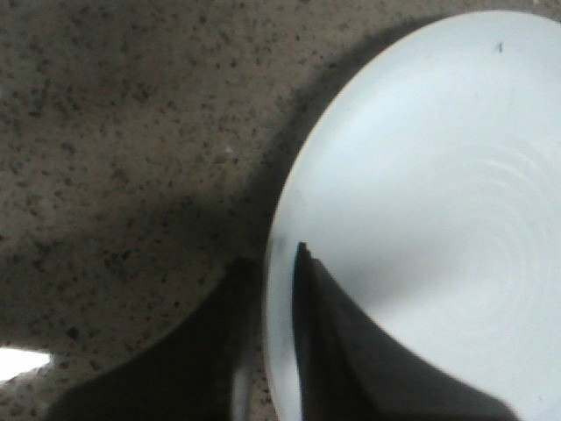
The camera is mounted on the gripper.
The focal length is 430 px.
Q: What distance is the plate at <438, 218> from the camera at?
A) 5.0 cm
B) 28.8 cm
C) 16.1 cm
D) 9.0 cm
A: C) 16.1 cm
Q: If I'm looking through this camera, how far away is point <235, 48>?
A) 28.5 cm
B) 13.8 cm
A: B) 13.8 cm
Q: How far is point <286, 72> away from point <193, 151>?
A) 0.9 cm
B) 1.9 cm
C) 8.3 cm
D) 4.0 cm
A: D) 4.0 cm
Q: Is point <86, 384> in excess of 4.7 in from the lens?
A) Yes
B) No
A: B) No
